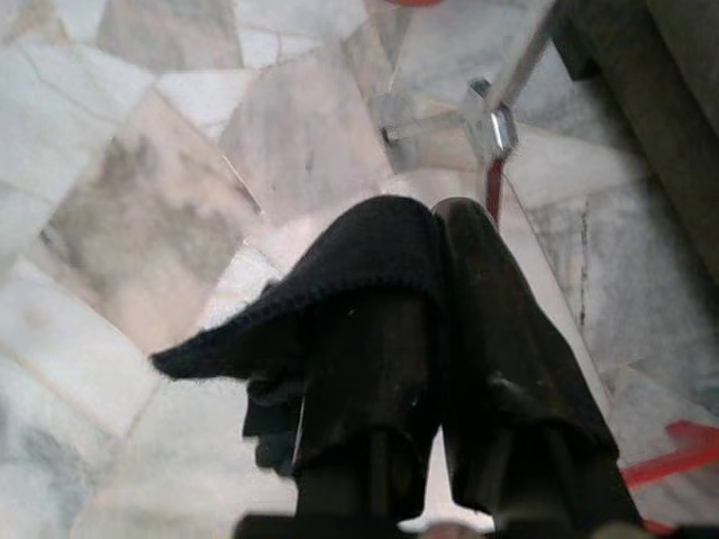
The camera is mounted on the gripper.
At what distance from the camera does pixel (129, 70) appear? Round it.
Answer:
approx. 0.85 meters
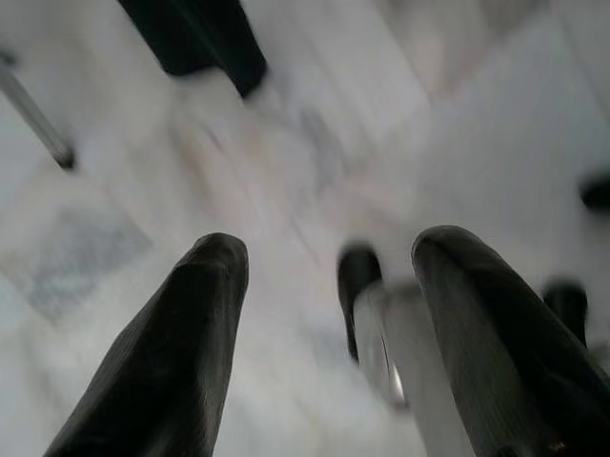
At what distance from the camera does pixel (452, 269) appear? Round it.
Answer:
approx. 0.08 meters
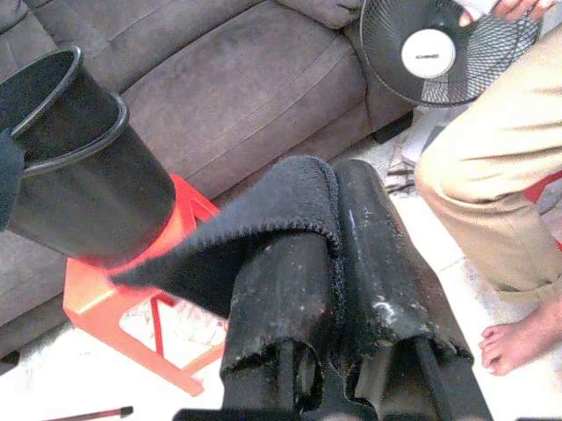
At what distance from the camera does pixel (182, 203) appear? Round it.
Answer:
approx. 0.66 meters
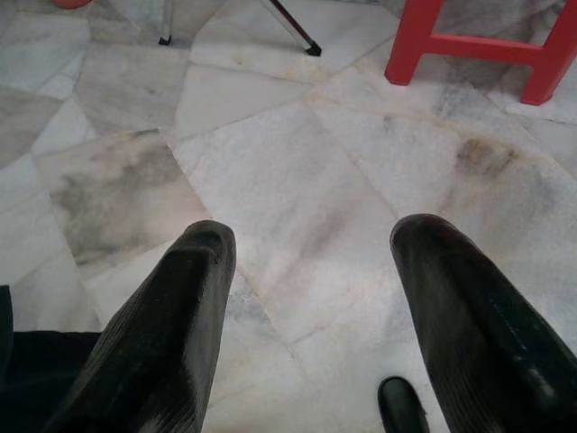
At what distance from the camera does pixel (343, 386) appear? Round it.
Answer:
approx. 0.65 meters
